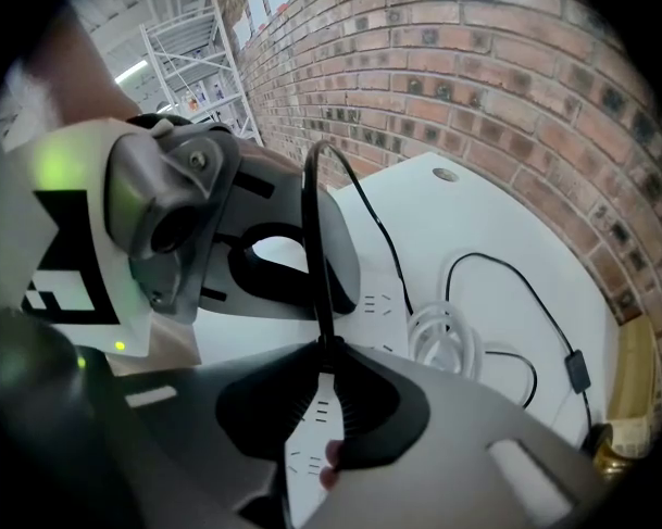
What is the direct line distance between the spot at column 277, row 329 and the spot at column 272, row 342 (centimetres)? My estimate is 1.5 centimetres.
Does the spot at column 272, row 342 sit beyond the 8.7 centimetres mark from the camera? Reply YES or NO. YES.
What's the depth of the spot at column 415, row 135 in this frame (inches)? About 13.6 inches.
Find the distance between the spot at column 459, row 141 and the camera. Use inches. It's about 10.6 inches away.
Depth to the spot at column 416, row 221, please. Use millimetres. Depth: 219 millimetres.
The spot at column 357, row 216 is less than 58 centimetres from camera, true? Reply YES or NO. YES.
